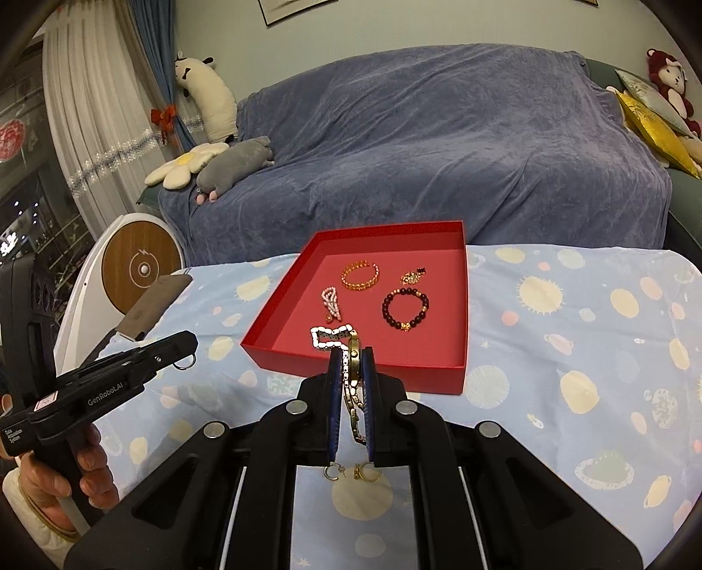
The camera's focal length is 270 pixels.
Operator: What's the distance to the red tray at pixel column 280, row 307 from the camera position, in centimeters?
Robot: The depth is 35.8 centimeters.
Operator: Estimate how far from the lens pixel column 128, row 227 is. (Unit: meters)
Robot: 0.865 meters or so.
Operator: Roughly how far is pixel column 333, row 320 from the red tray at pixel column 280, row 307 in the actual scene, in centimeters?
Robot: Somewhere around 7.5 centimeters.
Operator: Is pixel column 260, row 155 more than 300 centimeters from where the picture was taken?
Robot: No
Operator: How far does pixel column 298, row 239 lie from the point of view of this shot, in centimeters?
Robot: It's 96.8 centimeters away.
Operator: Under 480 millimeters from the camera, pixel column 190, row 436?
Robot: Yes
